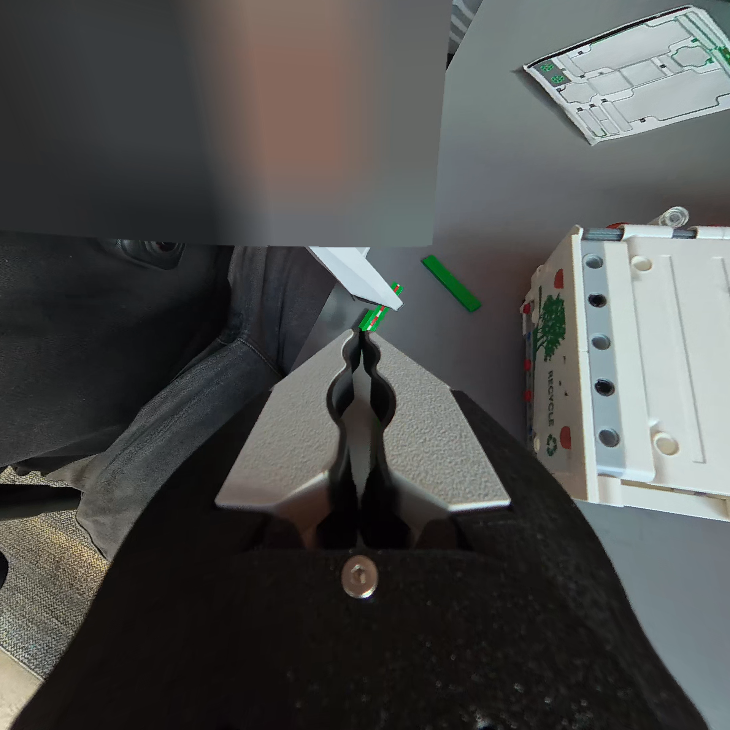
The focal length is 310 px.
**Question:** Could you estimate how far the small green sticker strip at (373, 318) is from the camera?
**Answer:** Close to 18.5cm.

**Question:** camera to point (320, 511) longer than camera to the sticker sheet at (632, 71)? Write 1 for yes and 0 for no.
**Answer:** 0

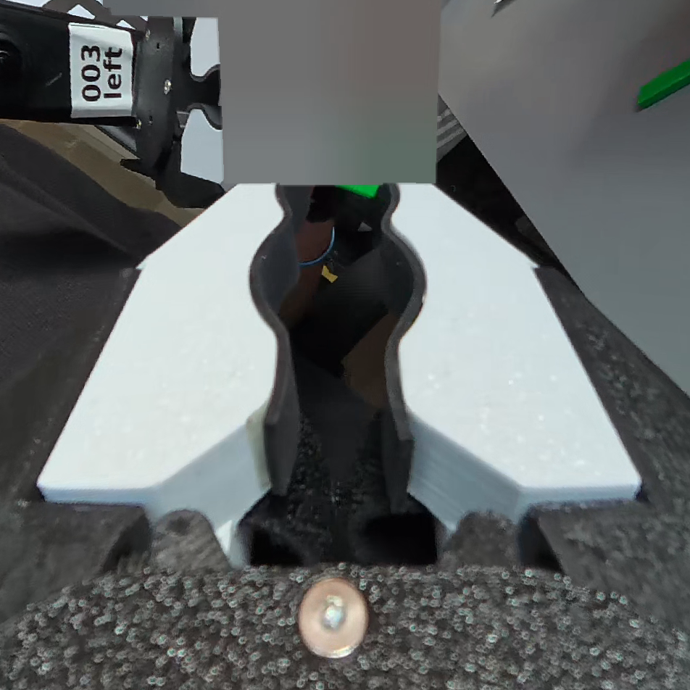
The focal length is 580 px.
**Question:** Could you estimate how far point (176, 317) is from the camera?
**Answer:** Close to 8.7cm.

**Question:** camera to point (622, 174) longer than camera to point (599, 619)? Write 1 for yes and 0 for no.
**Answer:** 1

